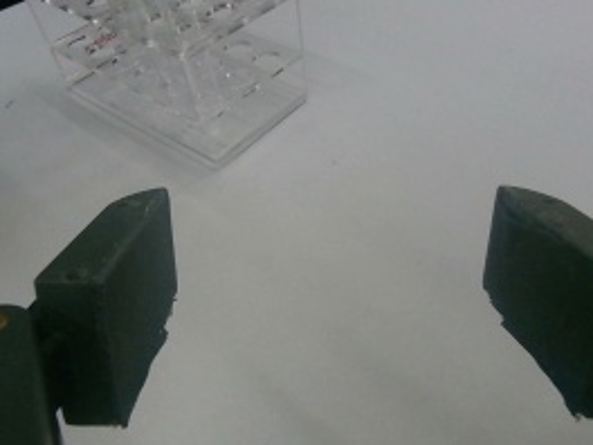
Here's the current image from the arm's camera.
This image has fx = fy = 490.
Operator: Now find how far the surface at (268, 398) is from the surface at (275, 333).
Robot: 2.8 centimeters.
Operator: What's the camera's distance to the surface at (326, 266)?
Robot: 22.3 centimeters.
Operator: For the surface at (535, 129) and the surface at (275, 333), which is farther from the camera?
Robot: The surface at (535, 129).
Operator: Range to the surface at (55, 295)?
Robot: 6.9 centimeters.
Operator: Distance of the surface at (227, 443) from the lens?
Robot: 17.5 centimeters.
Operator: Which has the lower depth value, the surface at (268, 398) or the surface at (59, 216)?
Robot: The surface at (268, 398).
